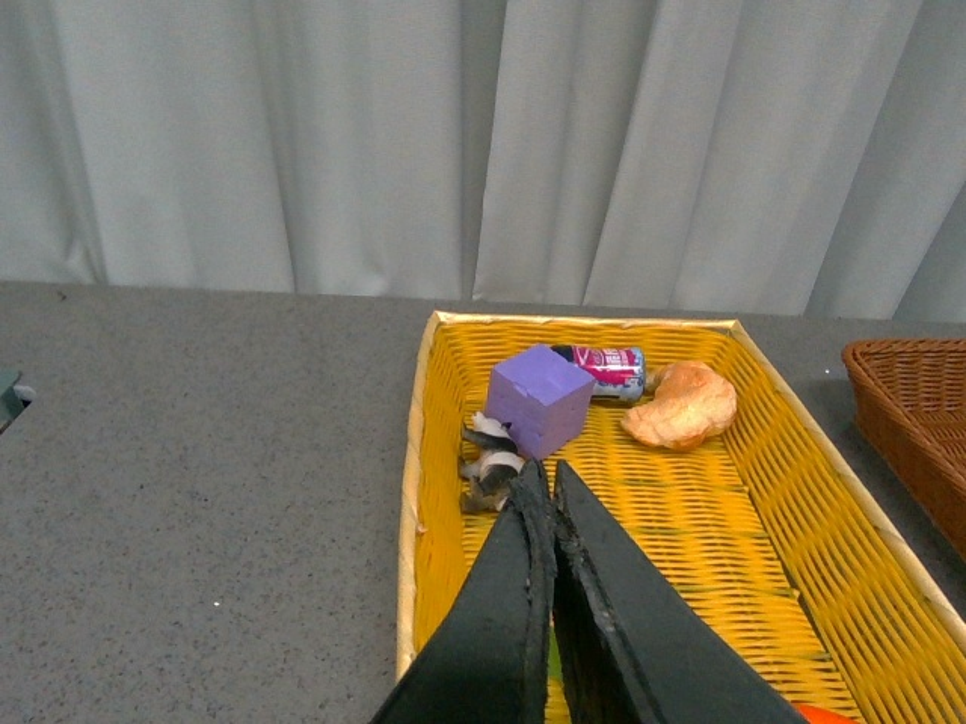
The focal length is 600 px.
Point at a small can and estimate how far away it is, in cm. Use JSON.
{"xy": [619, 370], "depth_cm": 49.6}
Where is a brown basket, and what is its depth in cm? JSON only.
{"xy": [907, 380], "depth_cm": 53.7}
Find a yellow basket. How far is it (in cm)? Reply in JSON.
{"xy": [759, 524], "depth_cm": 42.6}
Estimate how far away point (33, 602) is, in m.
0.353
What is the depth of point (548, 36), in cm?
50.7
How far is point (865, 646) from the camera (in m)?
0.334
